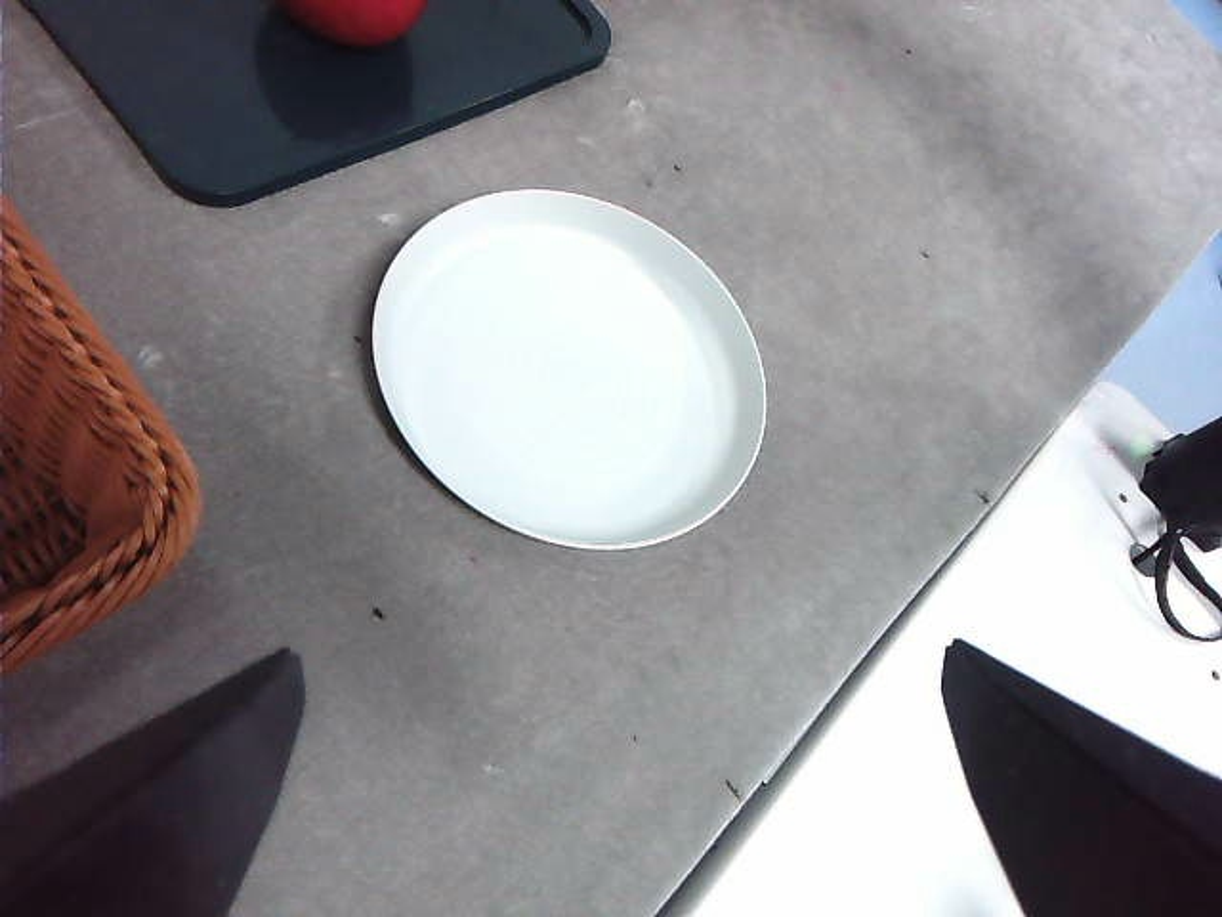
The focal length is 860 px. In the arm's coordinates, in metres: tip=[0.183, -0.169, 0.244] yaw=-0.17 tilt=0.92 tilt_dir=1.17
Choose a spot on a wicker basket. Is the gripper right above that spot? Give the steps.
Wicker basket: at (100, 486)
Going straight down, the gripper lands at: (444, 853)
Error right in the image ~ -0.128 m
Error up in the image ~ 0.102 m
Image right, in the arm's axes = (cos(yaw), sin(yaw)) = (cos(-0.17), sin(-0.17)) = (0.986, -0.169)
Image up, in the arm's axes = (-sin(yaw), cos(yaw)) = (0.169, 0.986)
Move = error right * image right + error up * image up = -0.128 * (0.986, -0.169) + 0.102 * (0.169, 0.986) = (-0.109, 0.122) m
Goal = tip + move = (0.183, -0.169) + (-0.109, 0.122) = (0.074, -0.047) m
Distance to move = sqrt((-0.109)**2 + 0.122**2) = 0.164 m
Lined up (within 0.02 m)? 0.164 >= 0.02, so no
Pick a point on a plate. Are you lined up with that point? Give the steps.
Plate: at (569, 371)
Going straight down, the gripper lands at: (444, 853)
Error right in the image ~ 0.035 m
Error up in the image ~ 0.207 m
Image right, in the arm's axes = (cos(yaw), sin(yaw)) = (cos(-0.17), sin(-0.17)) = (0.986, -0.169)
Image up, in the arm's axes = (-sin(yaw), cos(yaw)) = (0.169, 0.986)
Move = error right * image right + error up * image up = 0.035 * (0.986, -0.169) + 0.207 * (0.169, 0.986) = (0.069, 0.198) m
Goal = tip + move = (0.183, -0.169) + (0.069, 0.198) = (0.252, 0.029) m
Distance to move = sqrt(0.069**2 + 0.198**2) = 0.210 m
Lined up (within 0.02 m)? 0.210 >= 0.02, so no
